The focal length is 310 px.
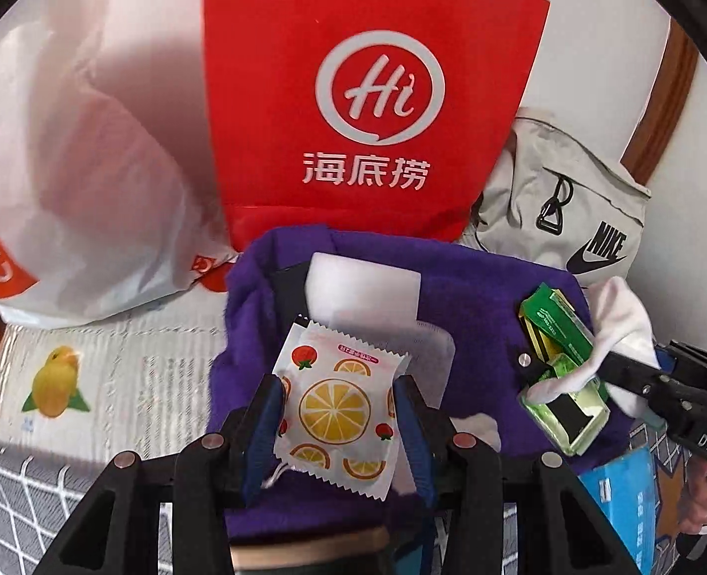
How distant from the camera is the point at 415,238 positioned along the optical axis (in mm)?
262

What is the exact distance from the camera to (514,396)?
21.5 centimetres

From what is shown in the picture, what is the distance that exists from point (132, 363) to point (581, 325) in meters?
0.389

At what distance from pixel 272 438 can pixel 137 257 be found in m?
0.162

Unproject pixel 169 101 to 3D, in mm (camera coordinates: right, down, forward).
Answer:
(-169, -180, 210)

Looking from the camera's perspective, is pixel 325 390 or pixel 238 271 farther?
pixel 238 271

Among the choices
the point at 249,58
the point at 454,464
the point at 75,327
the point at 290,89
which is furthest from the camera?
the point at 75,327

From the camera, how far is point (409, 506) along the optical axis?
131 millimetres

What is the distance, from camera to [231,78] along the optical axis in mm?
145

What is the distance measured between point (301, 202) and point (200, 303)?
4.51 inches

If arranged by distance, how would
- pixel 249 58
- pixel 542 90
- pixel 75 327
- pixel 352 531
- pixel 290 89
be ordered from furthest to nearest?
pixel 542 90, pixel 75 327, pixel 290 89, pixel 249 58, pixel 352 531

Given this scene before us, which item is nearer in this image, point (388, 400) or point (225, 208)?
point (388, 400)

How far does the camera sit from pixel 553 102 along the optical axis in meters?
0.308

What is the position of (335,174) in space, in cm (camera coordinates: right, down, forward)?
(-1.3, -8.4, 21.6)

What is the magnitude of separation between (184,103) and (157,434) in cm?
28.1

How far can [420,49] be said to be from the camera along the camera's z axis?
144 mm

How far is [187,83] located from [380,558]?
36.6cm

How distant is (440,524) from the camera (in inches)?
5.87

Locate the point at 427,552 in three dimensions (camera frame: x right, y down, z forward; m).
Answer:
(0.051, 0.168, 0.136)

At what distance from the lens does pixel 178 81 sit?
0.200 meters

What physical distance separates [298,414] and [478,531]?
0.277ft

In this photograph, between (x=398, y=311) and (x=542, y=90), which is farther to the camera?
(x=542, y=90)

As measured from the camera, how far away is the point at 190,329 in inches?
8.23
